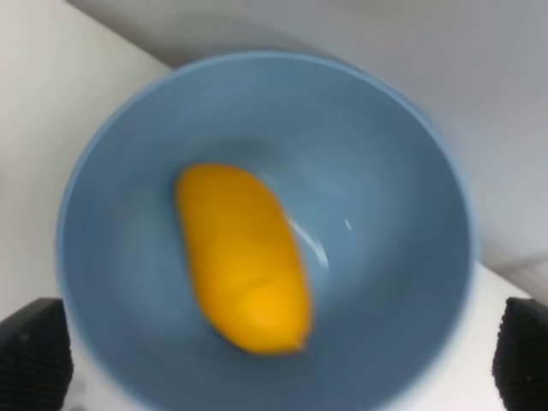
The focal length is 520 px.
The separation between the fingertips and the bowl at (354, 164) measures 194 mm.
